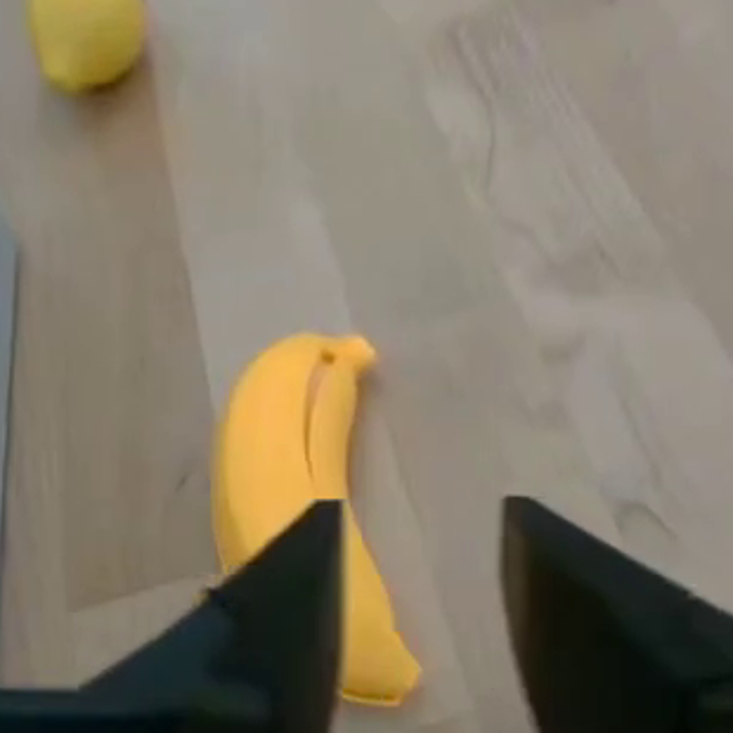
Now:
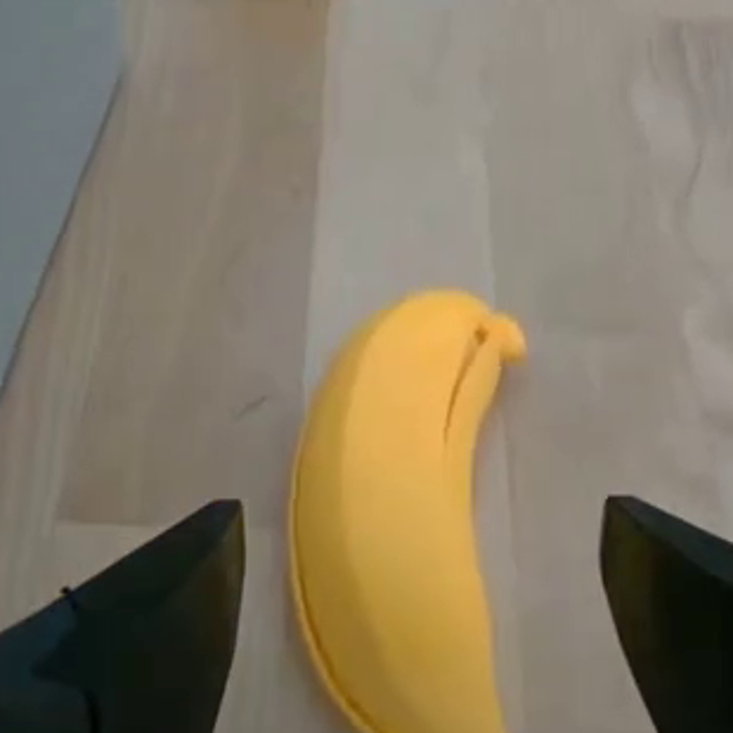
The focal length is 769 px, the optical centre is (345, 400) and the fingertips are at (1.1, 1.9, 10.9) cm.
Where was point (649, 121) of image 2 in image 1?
[444, 119]
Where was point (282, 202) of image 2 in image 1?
[166, 307]
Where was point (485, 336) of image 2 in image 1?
[334, 359]
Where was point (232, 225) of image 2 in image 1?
[133, 341]
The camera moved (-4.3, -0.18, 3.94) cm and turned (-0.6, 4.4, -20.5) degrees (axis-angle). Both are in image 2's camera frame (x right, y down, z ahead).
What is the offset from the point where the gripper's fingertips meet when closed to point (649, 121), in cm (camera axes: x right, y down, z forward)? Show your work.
In image 1: (444, 119)
Lens distortion: small
Corrected for the turn = (444, 119) rotated by (0.6, -4.4, 20.5) degrees = (478, 155)
Shift in x = 478 − 649 = -171 px
Pixels from centre = 478 − 345 = 133 px
Depth = (focal length × move right − pixels from centre × move ahead) / shift = (769 × (-4.3) − 133 × 3.94) / (-171) = (-3306.7 − 524.02) / (-171) = -3830.72 / (-171) = 22.4 cm
Right of the camera = (x − centre x) × depth / focal length = (649 − 345) × 22.4 / 769 = 8.9 cm
Down from the camera = (y − centre y) × depth / focal length = (121 − 400) × 22.4 / 769 = -8.1 cm
From the fingertips = (right, down, depth) − fingertips = (8.9, -8.1, 22.4) − (1.1, 1.9, 10.9) = (7.8, -10.0, 11.5) cm
Would the fingertips close on that exact spot? no
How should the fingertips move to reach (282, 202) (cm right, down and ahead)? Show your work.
In image 1: (166, 307)
Lens distortion: small
Corrected for the turn = (166, 307) rotated by (0.6, -4.4, 20.5) degrees = (150, 229)
Shift in x = 150 − 282 = -132 px
Pixels from centre = 150 − 345 = -195 px
Depth = (focal length × move right − pixels from centre × move ahead) / shift = (769 × (-4.3) − (-195) × 3.94) / (-132) = (-3306.7 − (-768.3)) / (-132) = -2538.4 / (-132) = 19.2 cm
Right of the camera = (x − centre x) × depth / focal length = (282 − 345) × 19.2 / 769 = -1.6 cm
Down from the camera = (y − centre y) × depth / focal length = (202 − 400) × 19.2 / 769 = -4.9 cm
From the fingertips = (right, down, depth) − fingertips = (-1.6, -4.9, 19.2) − (1.1, 1.9, 10.9) = (-2.7, -6.8, 8.3) cm
Would the fingertips close on that exact spot? no
